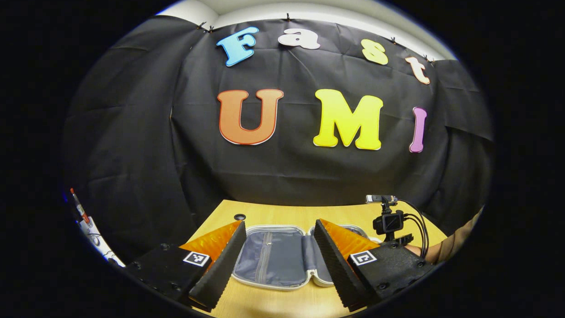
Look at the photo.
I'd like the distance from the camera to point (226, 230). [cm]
11.5 cm.

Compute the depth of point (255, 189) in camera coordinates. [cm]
It's 64.5 cm away.

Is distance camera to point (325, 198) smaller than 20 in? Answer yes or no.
No

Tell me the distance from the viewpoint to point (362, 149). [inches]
It's about 23.2 in away.

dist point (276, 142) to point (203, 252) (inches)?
Roughly 21.6 in in a straight line.

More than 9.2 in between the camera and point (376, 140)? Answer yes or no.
Yes

